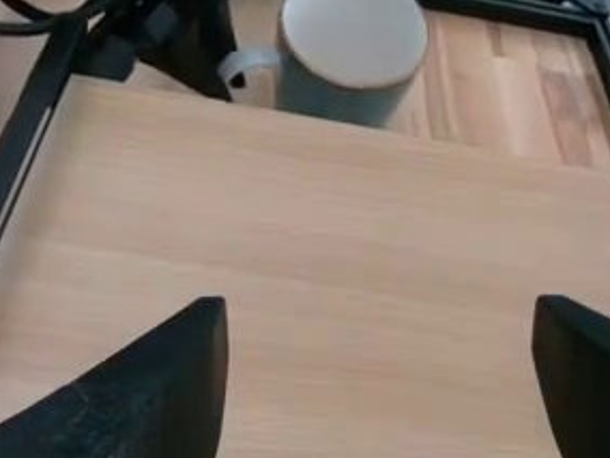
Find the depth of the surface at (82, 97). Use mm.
~316 mm.
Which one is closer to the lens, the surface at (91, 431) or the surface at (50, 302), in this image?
The surface at (91, 431).
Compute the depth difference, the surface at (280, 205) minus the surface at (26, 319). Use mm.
~49 mm.
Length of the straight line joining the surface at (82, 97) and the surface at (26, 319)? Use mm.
~113 mm.
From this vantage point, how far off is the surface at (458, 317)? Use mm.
~283 mm.
